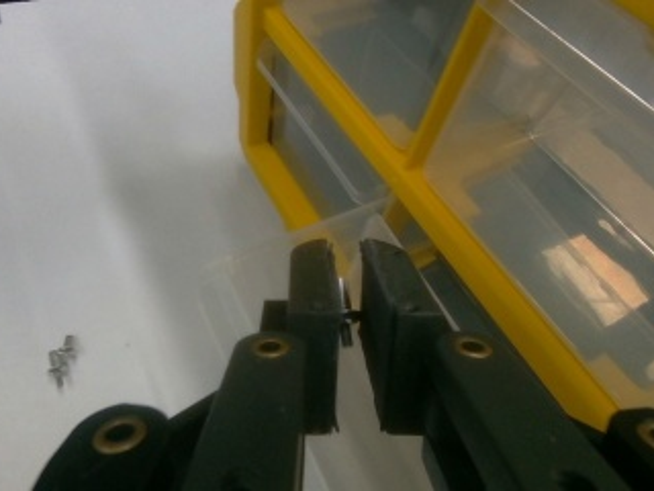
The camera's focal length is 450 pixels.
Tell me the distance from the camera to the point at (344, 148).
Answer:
Approx. 20.4 cm.
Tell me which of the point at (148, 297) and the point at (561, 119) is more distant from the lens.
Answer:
The point at (148, 297).
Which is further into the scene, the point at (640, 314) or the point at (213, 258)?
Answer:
The point at (213, 258).
